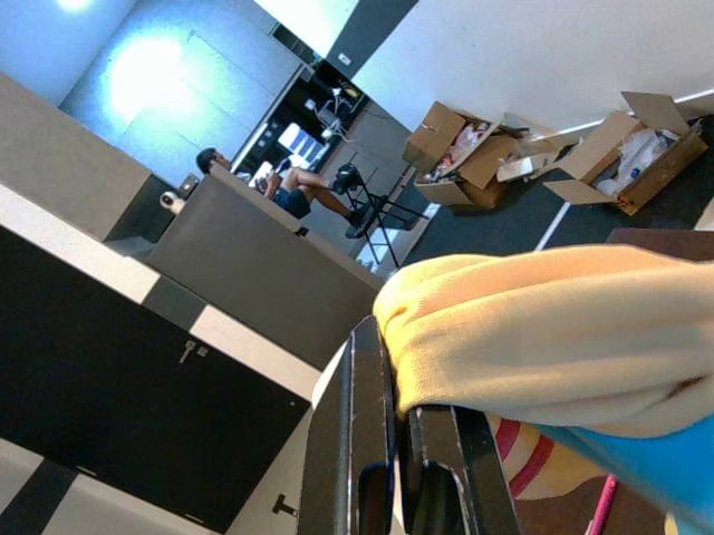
**Say whether point [437, 280] is located less than 5 centimetres from the camera that shot this.**
No.

**Which is nearest the camera out of point [626, 184] and point [436, 348]?**
Point [436, 348].

**Tell me the distance from the viewpoint to point [471, 371]. (in cm) A rough figure will do. Don't use digits.**
Seven centimetres.

**Would point [595, 392] be farther from the viewpoint than point [537, 486]?**
No.

